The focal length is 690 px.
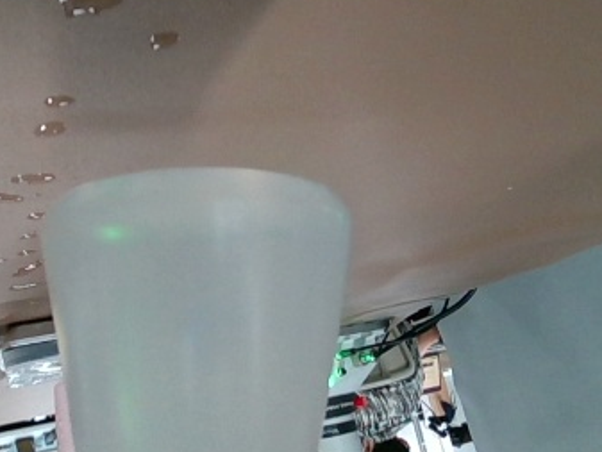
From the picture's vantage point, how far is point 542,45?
0.31 m

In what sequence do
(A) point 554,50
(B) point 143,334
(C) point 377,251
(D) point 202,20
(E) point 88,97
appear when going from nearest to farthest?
(B) point 143,334 → (D) point 202,20 → (E) point 88,97 → (A) point 554,50 → (C) point 377,251

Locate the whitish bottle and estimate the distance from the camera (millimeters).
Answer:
(193, 374), 125 millimeters

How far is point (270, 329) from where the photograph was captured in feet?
0.43

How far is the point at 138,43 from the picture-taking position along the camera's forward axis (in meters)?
0.22

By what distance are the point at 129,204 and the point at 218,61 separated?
0.13 metres

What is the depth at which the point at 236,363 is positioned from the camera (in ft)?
0.42

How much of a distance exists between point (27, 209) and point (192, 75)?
0.448 feet

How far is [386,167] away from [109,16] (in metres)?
0.24

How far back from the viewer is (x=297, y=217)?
0.13 metres

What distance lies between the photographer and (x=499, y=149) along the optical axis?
0.44 m

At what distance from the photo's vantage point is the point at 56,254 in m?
0.14

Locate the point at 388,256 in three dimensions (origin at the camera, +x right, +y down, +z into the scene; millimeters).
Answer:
(88, 31, 715)

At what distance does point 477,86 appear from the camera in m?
0.33

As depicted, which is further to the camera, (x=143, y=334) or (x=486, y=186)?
(x=486, y=186)

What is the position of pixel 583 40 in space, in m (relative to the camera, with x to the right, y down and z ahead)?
(0.123, -0.081, 0.312)

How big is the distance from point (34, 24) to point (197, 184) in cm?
10.7

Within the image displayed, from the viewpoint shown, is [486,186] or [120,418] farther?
[486,186]
